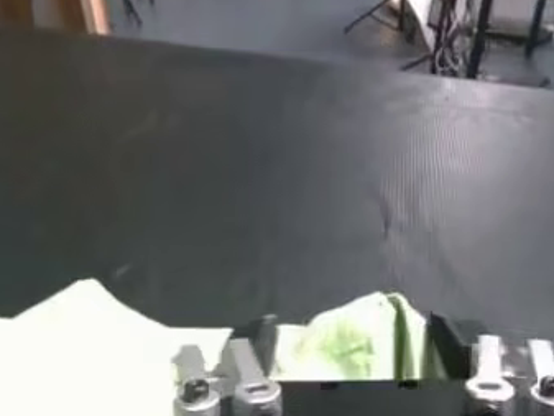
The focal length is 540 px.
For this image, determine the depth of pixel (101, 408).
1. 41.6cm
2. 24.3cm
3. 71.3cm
2
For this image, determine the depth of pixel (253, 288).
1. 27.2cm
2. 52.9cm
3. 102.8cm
1
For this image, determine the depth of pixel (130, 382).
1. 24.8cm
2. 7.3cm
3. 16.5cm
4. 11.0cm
1
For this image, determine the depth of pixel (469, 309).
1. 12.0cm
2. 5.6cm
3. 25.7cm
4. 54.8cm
3
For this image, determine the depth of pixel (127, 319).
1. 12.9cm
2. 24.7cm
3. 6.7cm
2
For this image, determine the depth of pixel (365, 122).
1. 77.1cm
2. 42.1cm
2
